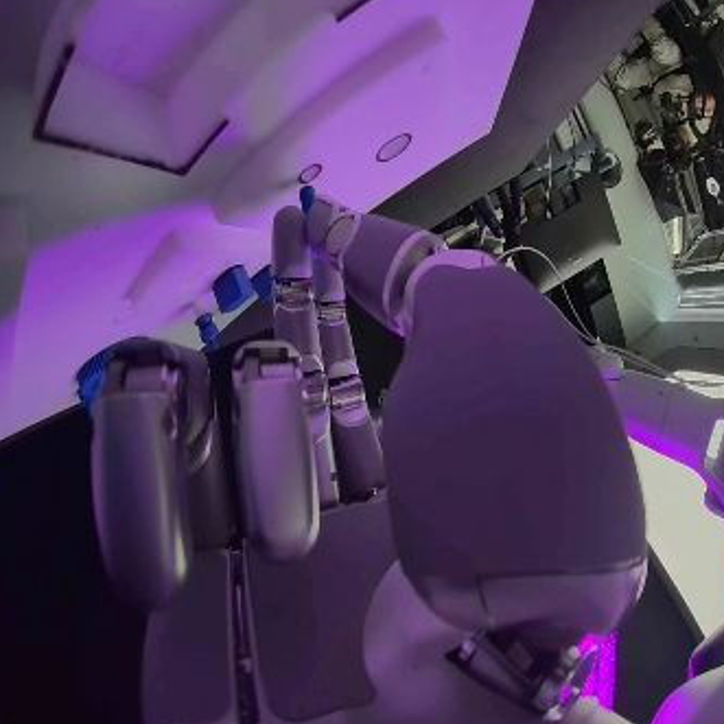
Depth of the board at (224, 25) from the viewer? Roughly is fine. 0.04 metres
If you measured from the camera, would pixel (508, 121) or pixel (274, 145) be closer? pixel (274, 145)
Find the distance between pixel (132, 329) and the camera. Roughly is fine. 0.17 metres
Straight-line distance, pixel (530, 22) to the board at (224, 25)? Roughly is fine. 0.16 metres
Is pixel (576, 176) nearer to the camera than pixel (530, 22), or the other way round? pixel (530, 22)
